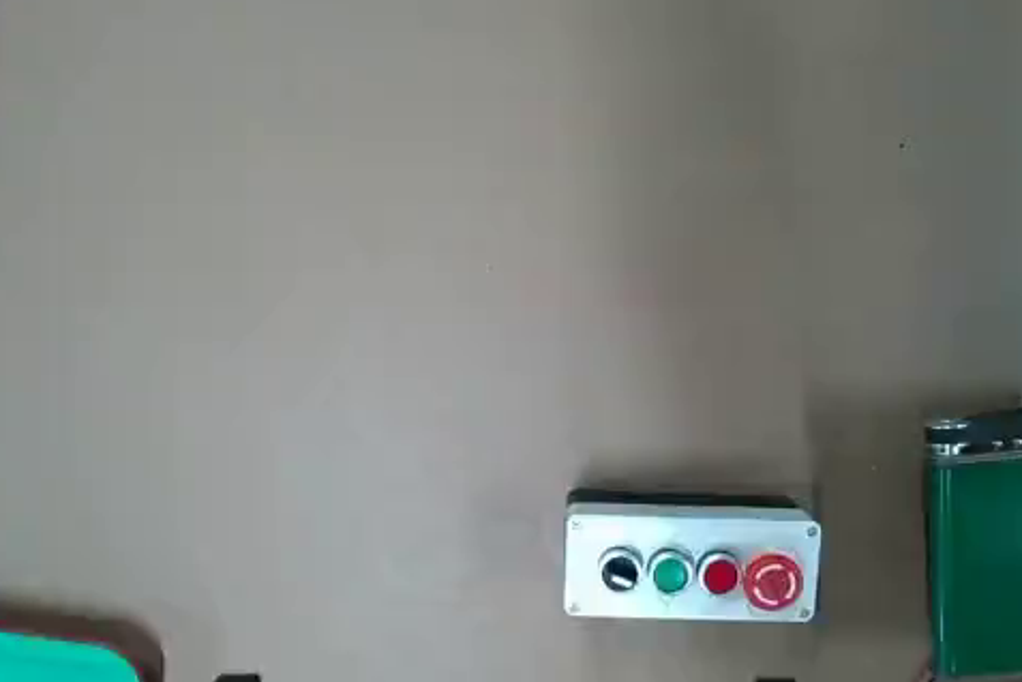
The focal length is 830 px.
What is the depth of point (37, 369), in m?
0.600
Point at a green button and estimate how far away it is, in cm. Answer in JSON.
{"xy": [671, 571], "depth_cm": 54.8}
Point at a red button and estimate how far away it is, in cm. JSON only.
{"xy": [772, 575], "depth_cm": 53.9}
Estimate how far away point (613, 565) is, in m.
0.547
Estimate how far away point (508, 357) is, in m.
0.602
